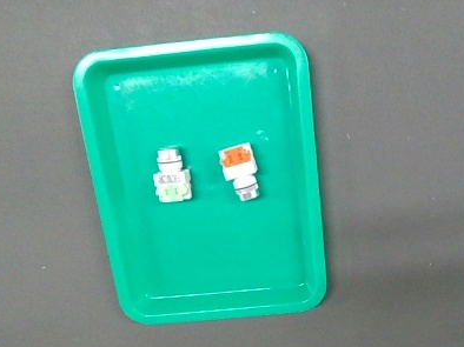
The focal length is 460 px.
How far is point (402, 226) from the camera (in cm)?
57.6
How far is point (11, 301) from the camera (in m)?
0.60
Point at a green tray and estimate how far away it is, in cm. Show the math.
Pixel: (213, 255)
Edge pixels: (187, 41), (215, 318)
Size in the image = √((215 − 187)² + (318 − 41)²) = 278 px
Actual size ≈ 33.1 cm
Distance = focal length × actual size ÷ size in the image = 460 × 33.1 ÷ 278 = 54.8 cm
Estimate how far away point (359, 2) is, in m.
0.51
